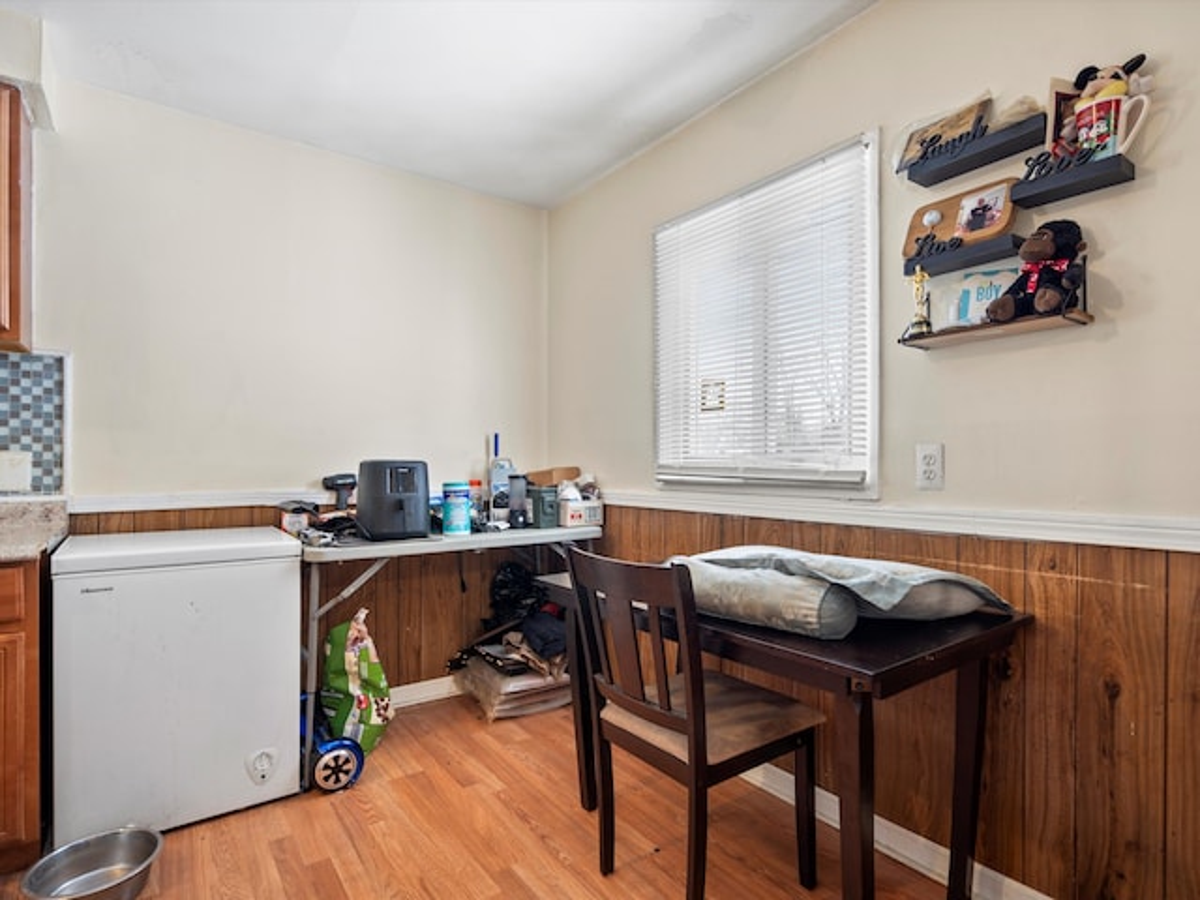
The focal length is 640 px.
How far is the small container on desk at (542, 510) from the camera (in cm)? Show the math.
Edge pixels: (544, 486), (544, 528)
Real size ≈ 19.3 cm
Apparent size = 528 − 486 = 42 px
Depth = focal length × real size / apparent size = 640 × 19.3 / 42 = 294.1 cm
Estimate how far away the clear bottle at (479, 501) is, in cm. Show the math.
Edge pixels: (477, 479), (482, 528)
Real size ≈ 24.6 cm
Apparent size = √((482 − 477)² + (528 − 479)²) = 49 px
Depth = focal length × real size / apparent size = 640 × 24.6 / 49 = 321.3 cm
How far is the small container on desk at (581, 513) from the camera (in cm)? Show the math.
Edge pixels: (559, 514), (604, 513)
Real size ≈ 20.8 cm
Apparent size = √((604 − 559)² + (514 − 513)²) = 45 px
Depth = focal length × real size / apparent size = 640 × 20.8 / 45 = 295.8 cm
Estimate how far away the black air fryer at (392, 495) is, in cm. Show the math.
Edge pixels: (391, 459), (391, 540)
Real size ≈ 31.2 cm
Apparent size = 540 − 459 = 81 px
Depth = focal length × real size / apparent size = 640 × 31.2 / 81 = 246.5 cm
